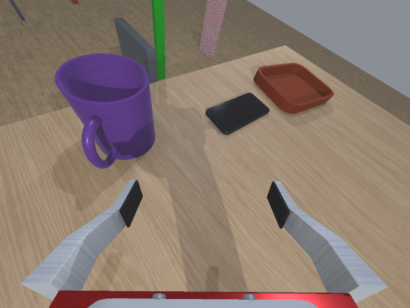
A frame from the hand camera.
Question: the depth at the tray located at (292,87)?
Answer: The range from the camera to the tray located at (292,87) is 17.1 in.

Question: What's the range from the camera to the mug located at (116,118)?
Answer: Relative to the camera, the mug located at (116,118) sits at a depth of 6.2 in.

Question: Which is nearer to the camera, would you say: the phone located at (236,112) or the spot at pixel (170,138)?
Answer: Checking the phone located at (236,112) against the spot at pixel (170,138), the one with less depth is the spot at pixel (170,138).

